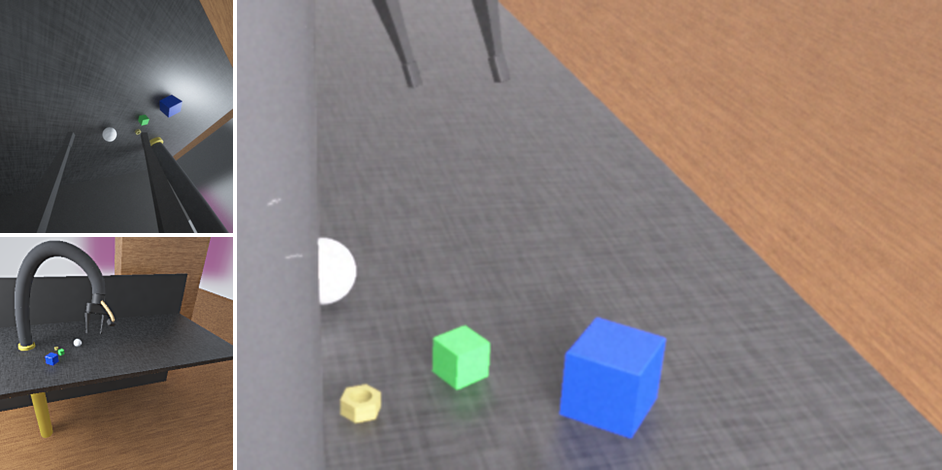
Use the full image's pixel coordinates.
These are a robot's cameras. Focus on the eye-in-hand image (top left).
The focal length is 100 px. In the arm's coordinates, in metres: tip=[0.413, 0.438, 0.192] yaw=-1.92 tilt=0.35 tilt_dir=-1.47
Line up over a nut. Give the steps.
Nut: at (138, 131)
Where the gripper would land: (94, 94)
Error right in the image ≈ 0.138 m
Error up in the image ≈ -0.170 m
Image right, in the arm's axes = (cos(yaw), sin(yaw)) = (cos(-1.92), sin(-1.92)) = (-0.342, -0.940)
Image up, in the arm's axes = (-sin(yaw), cos(yaw)) = (0.940, -0.342)
Move = error right × image right + error up × image up = 0.138 × (-0.342, -0.940) + (-0.170) × (0.940, -0.342) = (-0.207, -0.072) m
Target = tip + move = (0.413, 0.438) + (-0.207, -0.072) = (0.206, 0.366) m
Distance to move = √((-0.207)² + (-0.072)²) = 0.219 m
Lined up before moving (within 0.02 m)? 0.219 ≥ 0.02, so no
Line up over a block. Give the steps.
Block: at (143, 120)
Where the gripper would land: (94, 94)
Error right in the image ≈ 0.138 m
Error up in the image ≈ -0.100 m
Image right, in the arm's axes = (cos(yaw), sin(yaw)) = (cos(-1.92), sin(-1.92)) = (-0.342, -0.940)
Image up, in the arm's axes = (-sin(yaw), cos(yaw)) = (0.940, -0.342)
Move = error right × image right + error up × image up = 0.138 × (-0.342, -0.940) + (-0.100) × (0.940, -0.342) = (-0.141, -0.096) m
Target = tip + move = (0.413, 0.438) + (-0.141, -0.096) = (0.272, 0.342) m
Distance to move = √((-0.141)² + (-0.096)²) = 0.171 m
Lined up before moving (within 0.02 m)? 0.171 ≥ 0.02, so no
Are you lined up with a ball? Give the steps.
Ball: at (109, 134)
Where the gripper would land: (94, 94)
Error right in the image ≈ 0.022 m
Error up in the image ≈ -0.113 m
Image right, in the arm's axes = (cos(yaw), sin(yaw)) = (cos(-1.92), sin(-1.92)) = (-0.342, -0.940)
Image up, in the arm's axes = (-sin(yaw), cos(yaw)) = (0.940, -0.342)
Move = error right × image right + error up × image up = 0.022 × (-0.342, -0.940) + (-0.113) × (0.940, -0.342) = (-0.114, 0.018) m
Target = tip + move = (0.413, 0.438) + (-0.114, 0.018) = (0.299, 0.456) m
Distance to move = √((-0.114)² + 0.018²) = 0.115 m
Lined up (within 0.02 m)? 0.115 ≥ 0.02, so no
